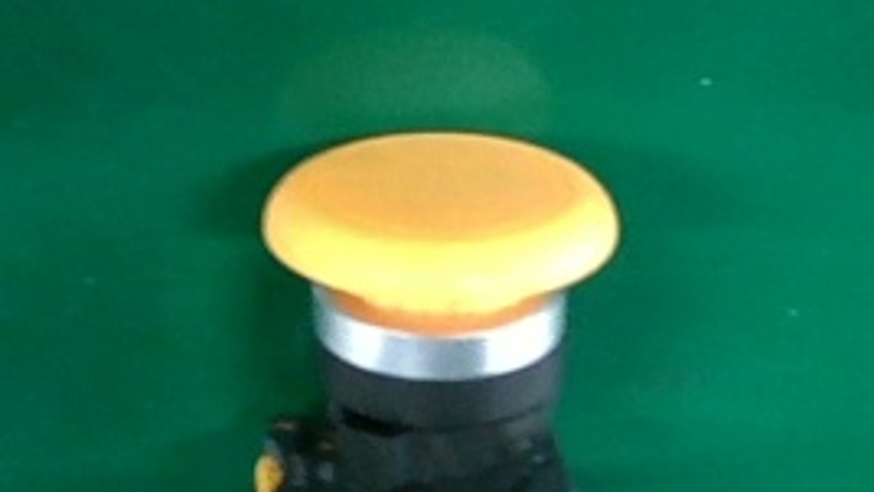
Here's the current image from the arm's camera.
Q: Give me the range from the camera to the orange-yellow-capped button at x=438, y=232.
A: around 13.9 centimetres
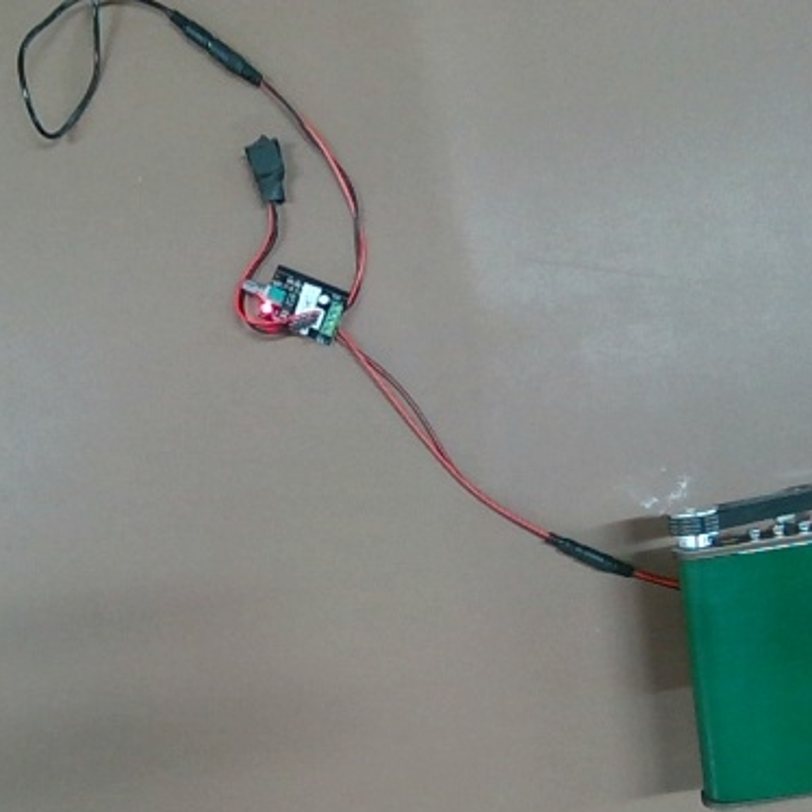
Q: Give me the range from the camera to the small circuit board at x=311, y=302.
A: around 52.5 centimetres
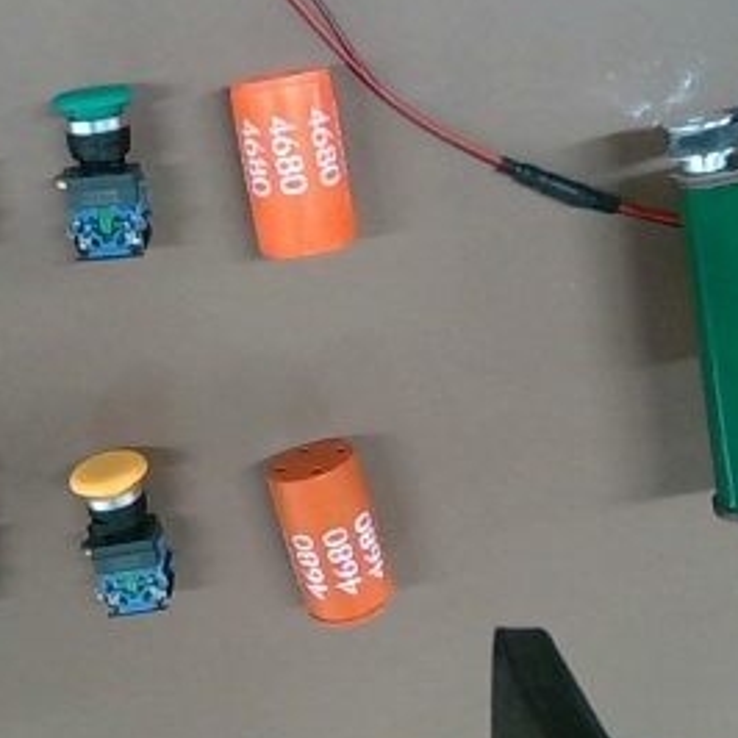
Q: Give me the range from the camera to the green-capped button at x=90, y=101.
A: around 48.0 centimetres
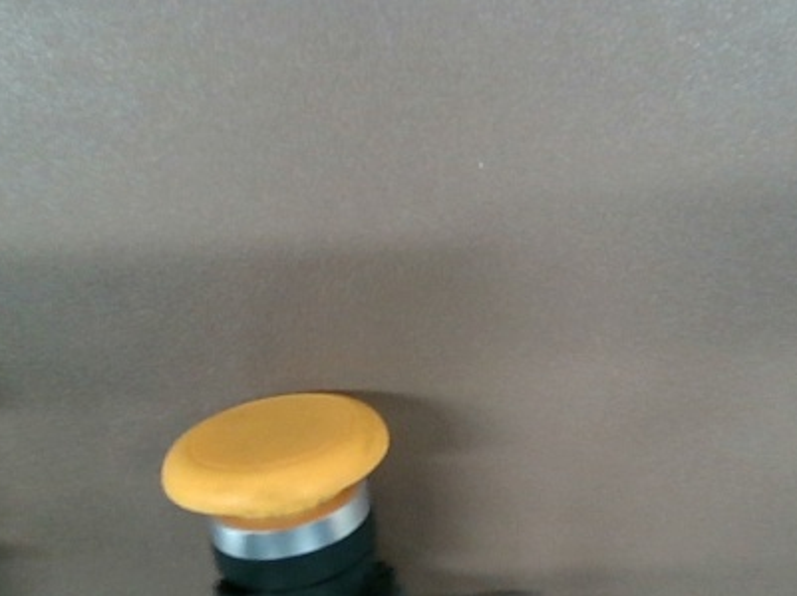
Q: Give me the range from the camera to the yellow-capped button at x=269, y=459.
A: around 12.5 centimetres
